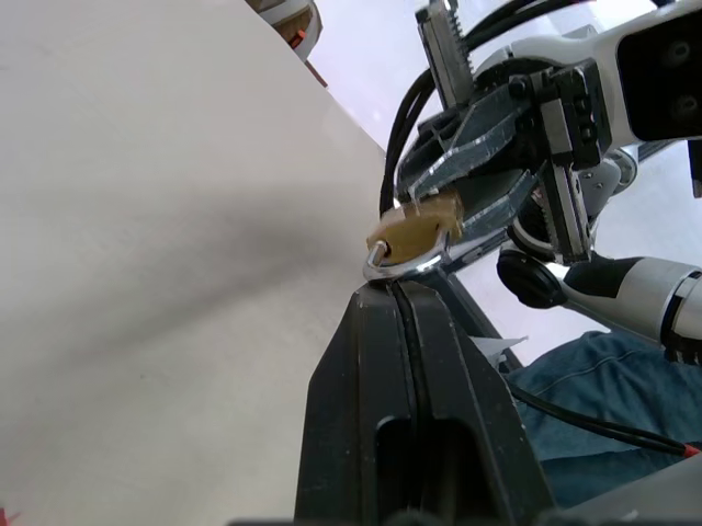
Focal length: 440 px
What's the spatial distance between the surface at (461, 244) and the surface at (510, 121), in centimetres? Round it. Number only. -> 6
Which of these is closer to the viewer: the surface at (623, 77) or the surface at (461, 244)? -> surface at (461, 244)
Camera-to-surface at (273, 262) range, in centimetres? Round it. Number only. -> 33
